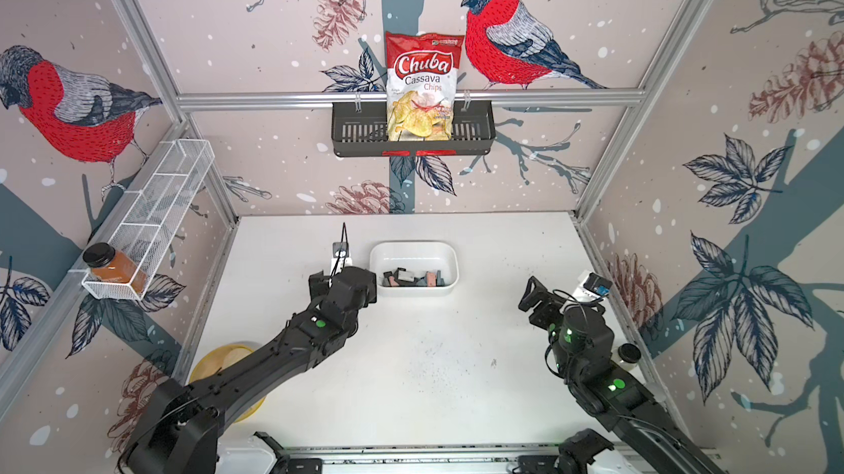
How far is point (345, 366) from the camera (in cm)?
90.1
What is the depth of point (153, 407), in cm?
42.9
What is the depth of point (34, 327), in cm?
57.0
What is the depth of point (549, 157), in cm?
114.8
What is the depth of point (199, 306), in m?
1.07
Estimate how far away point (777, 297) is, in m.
0.65
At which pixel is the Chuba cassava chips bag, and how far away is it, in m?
(421, 68), 0.865 m
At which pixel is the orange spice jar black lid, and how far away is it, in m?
(106, 263), 0.604 m
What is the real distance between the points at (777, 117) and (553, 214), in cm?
62.6
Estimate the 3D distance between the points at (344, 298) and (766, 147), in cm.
79.8
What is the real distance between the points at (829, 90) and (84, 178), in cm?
126.6
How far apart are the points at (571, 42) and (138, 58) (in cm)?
101.1
